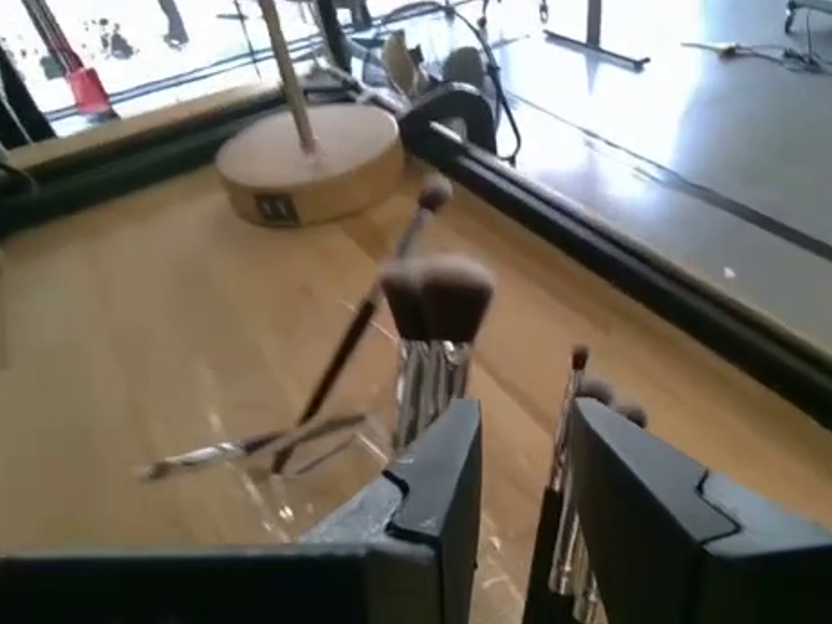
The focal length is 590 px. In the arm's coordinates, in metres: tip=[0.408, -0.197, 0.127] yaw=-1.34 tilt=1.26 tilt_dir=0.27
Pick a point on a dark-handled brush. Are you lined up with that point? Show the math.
Dark-handled brush: at (545, 605)
Going straight down, the gripper lands at: (549, 571)
Gap right in the image ≈ -0.001 m
Gap up in the image ≈ -0.005 m
Image right, in the arm's axes = (cos(yaw), sin(yaw)) = (cos(-1.34), sin(-1.34)) = (0.229, -0.973)
Image up, in the arm's axes = (-sin(yaw), cos(yaw)) = (0.973, 0.229)
Move = gap right × image right + gap up × image up = -0.001 × (0.229, -0.973) + (-0.005) × (0.973, 0.229) = (-0.005, 0.000) m
Target = tip + move = (0.408, -0.197) + (-0.005, 0.000) = (0.403, -0.197) m
Distance to move = √((-0.005)² + 0.000²) = 0.005 m
Lined up (within 0.02 m)? 0.005 < 0.02, so yes
